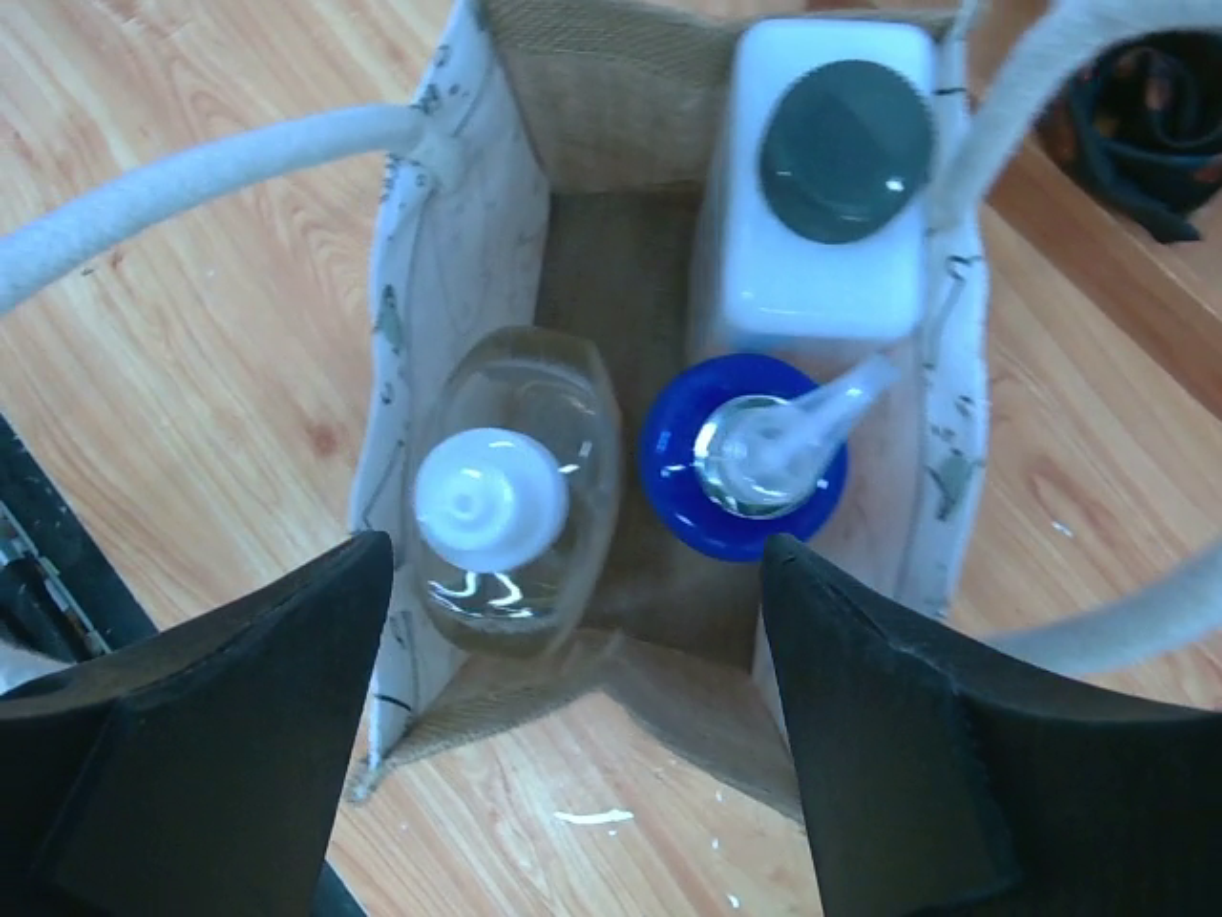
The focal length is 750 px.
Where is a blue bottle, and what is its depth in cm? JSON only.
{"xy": [745, 453], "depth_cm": 15.4}
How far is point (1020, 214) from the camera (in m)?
0.32
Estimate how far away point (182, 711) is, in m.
0.08
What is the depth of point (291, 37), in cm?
34.3
